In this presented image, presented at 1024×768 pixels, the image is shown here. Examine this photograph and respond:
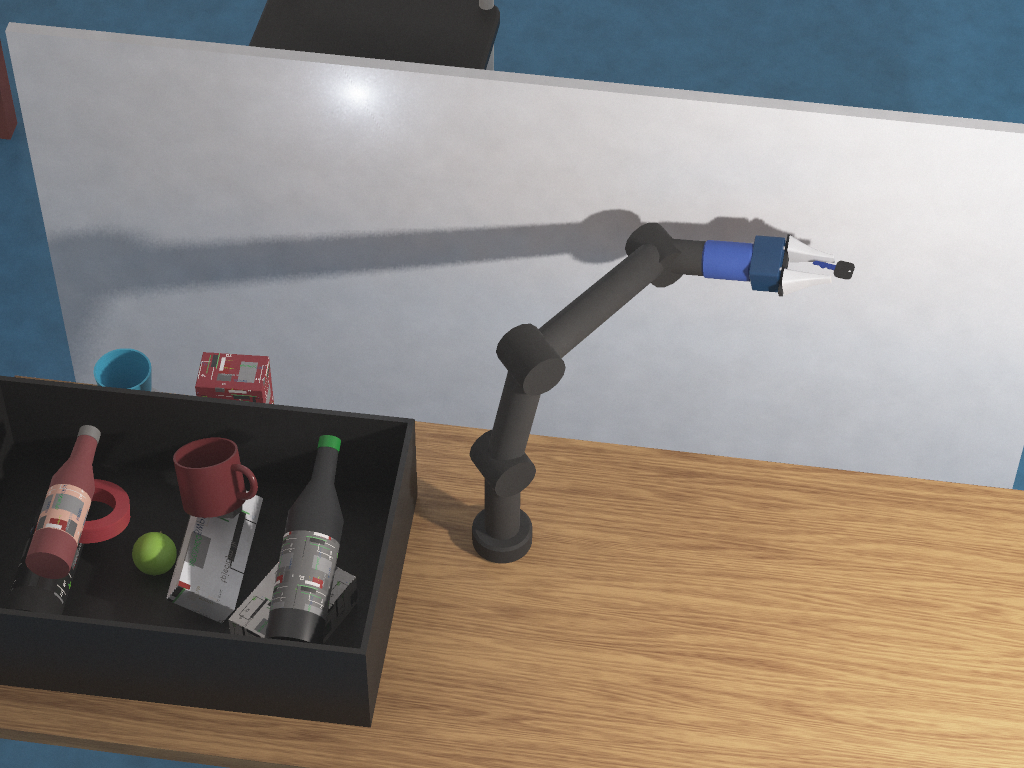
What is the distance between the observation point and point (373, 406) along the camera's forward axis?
12.655ft

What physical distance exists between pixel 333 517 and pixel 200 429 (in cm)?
29.8

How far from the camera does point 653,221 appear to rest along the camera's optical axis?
11.314 feet

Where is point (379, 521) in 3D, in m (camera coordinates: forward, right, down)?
(3.358, -0.190, 0.197)

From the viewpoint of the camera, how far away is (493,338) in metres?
3.691

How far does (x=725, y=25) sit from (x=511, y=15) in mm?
465

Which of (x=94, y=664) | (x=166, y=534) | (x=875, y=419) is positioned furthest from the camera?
(x=875, y=419)

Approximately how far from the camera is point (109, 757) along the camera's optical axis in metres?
3.862

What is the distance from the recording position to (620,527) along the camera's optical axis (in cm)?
335.8

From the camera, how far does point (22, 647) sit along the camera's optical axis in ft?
10.162

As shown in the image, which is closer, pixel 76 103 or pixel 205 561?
pixel 205 561

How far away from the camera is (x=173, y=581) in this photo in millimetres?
3220

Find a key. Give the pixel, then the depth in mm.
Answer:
[838, 268], 3306 mm

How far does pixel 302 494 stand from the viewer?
3.170 m

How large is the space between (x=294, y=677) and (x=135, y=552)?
34.2 centimetres

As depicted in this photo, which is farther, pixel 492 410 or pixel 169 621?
pixel 492 410

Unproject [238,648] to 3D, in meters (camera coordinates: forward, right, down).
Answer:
(3.032, -0.353, 0.342)

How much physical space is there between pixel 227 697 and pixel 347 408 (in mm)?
844
